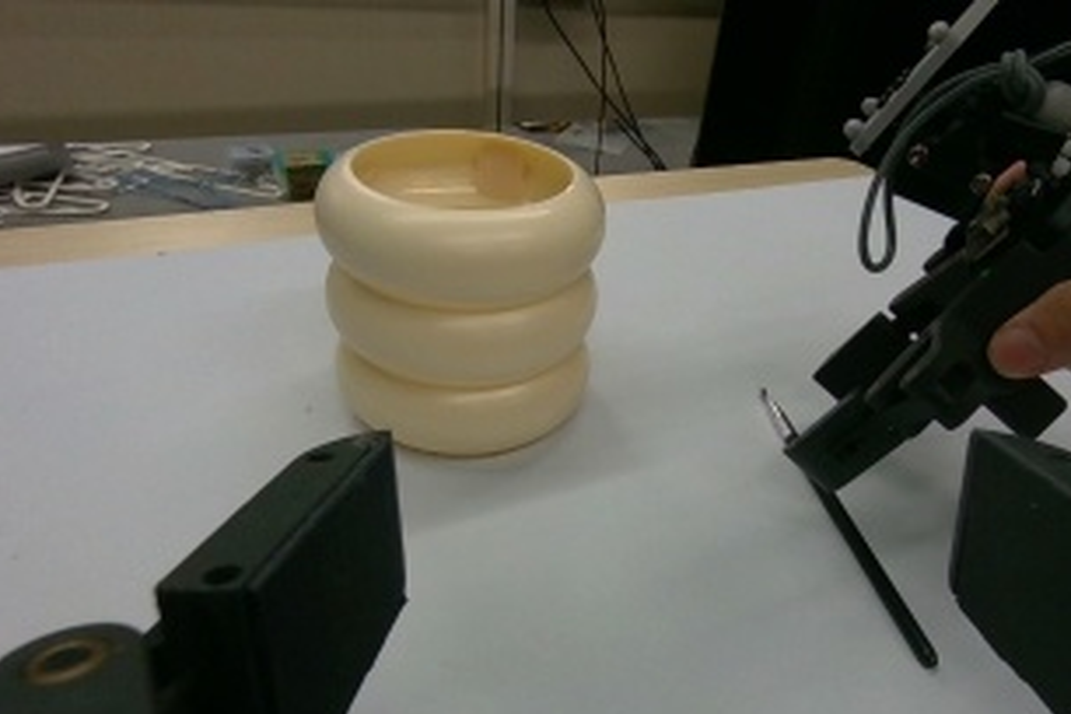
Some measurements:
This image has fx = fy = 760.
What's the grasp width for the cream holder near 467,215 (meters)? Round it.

0.10 meters, roughly.

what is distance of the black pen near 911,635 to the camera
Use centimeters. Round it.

25 centimeters.

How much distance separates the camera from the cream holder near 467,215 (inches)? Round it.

Estimated at 10 inches.

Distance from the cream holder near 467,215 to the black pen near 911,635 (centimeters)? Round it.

~20 centimeters

